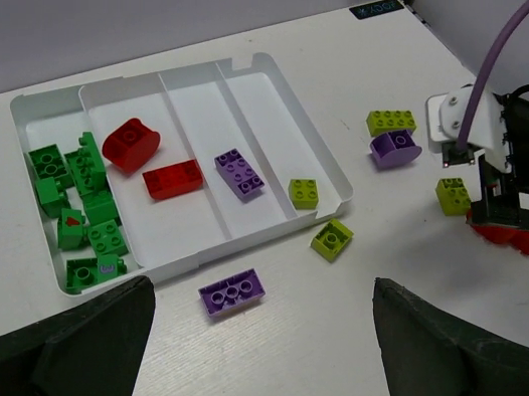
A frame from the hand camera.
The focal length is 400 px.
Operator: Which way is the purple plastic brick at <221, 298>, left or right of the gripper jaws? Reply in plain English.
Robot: left
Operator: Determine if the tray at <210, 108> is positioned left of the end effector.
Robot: yes
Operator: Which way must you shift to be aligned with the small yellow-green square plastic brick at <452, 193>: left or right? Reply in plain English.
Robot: Looks like right.
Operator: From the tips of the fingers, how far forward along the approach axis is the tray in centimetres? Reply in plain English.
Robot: 40.3 centimetres from the fingertips.
